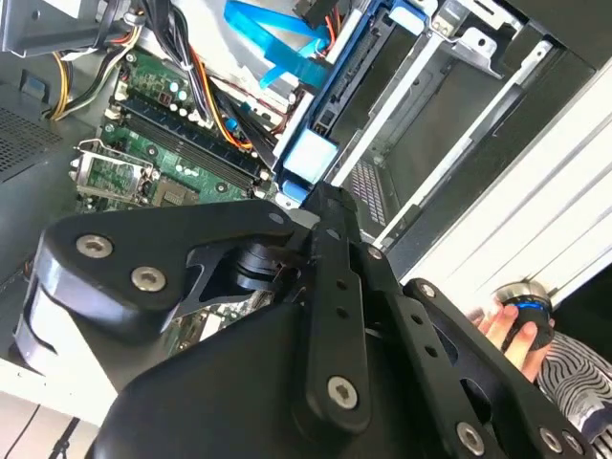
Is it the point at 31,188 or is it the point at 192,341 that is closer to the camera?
the point at 31,188

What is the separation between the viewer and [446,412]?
0.237ft

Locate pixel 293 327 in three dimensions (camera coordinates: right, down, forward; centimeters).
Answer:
(-0.3, 2.3, 8.5)

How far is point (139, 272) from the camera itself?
0.241ft

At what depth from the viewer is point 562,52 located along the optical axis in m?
0.16

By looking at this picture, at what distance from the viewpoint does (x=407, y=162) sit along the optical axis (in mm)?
307

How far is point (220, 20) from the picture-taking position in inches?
12.71

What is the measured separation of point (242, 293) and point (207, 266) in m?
0.02

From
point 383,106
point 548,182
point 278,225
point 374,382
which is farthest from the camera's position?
point 548,182

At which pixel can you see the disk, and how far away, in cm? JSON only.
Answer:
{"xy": [312, 153], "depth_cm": 21.2}

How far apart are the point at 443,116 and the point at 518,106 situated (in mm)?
103

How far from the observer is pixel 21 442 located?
1232mm

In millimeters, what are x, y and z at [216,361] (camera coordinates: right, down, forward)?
(-16, 25, 68)

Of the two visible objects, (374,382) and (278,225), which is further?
(278,225)

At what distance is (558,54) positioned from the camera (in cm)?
16.5

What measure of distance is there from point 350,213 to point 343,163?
0.249 ft

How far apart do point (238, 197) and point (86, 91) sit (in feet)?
0.55

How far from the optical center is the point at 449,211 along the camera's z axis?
0.21 meters
